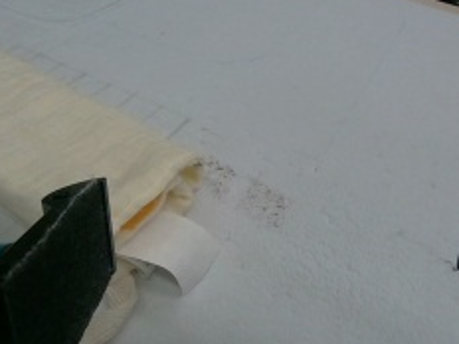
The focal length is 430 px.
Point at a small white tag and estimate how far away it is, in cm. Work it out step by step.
Pixel: (173, 244)
Opposite edges: (141, 230), (207, 269)
Span in pixels = √((207 − 141)² + (269 − 230)²) = 77 px
Real span ≈ 3.2 cm
Depth = focal length × real span ÷ span in pixels = 430 × 3.2 ÷ 77 = 17.9 cm
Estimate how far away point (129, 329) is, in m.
0.158
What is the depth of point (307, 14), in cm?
35.2
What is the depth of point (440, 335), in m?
0.167
